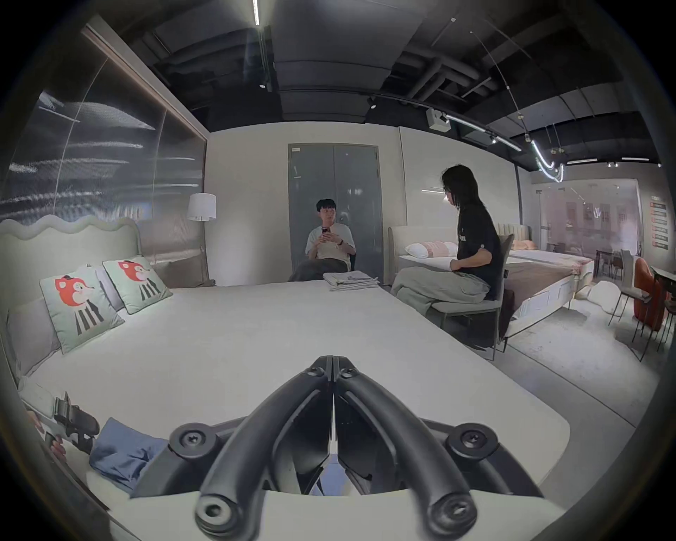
Input: Distance from camera to the surface at (248, 245): does it exceed 20 feet?
Output: Nope.
Input: The surface at (362, 310) and the surface at (407, 138): which of them is farther from the lens?
Output: The surface at (407, 138).
Input: Which is the more faraway one, the surface at (416, 317) or the surface at (374, 283)?
Output: The surface at (374, 283).
Input: How much distance lies between the surface at (407, 138) and the surface at (416, 317), point to point in feet?
Output: Around 11.2 feet.
Input: What distance is the surface at (326, 170) from the camera at in feet?
Output: Around 9.2 feet.
Input: Quick check: how far is the surface at (326, 170) from the surface at (374, 283) in feet?
Output: Around 7.6 feet.
Input: How far does the camera sit from the surface at (269, 212) in feet?
Output: Around 9.1 feet.
